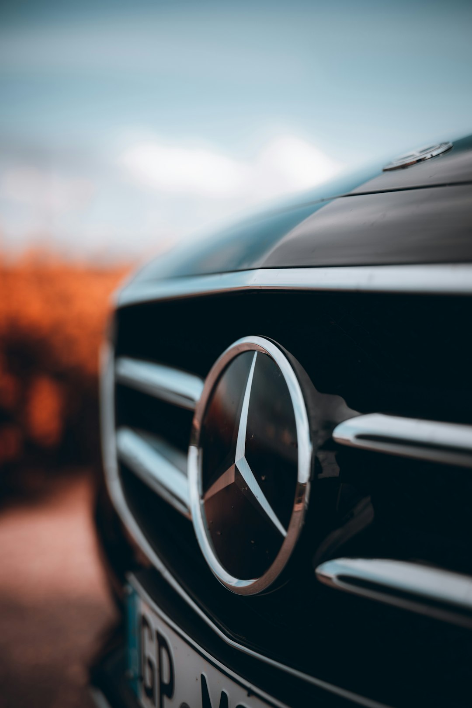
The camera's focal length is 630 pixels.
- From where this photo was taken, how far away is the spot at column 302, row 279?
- About 0.415 m.
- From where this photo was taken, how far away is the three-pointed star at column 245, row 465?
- About 0.427 m.
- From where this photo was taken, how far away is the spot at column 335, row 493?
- About 0.387 m.
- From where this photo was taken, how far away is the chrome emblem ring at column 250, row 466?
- About 0.424 m.
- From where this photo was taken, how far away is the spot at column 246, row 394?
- About 0.435 m.
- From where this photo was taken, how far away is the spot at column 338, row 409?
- About 0.389 m.
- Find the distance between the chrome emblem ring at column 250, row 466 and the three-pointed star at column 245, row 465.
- ~0.005 m
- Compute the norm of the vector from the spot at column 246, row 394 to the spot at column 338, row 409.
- The distance is about 0.073 m.
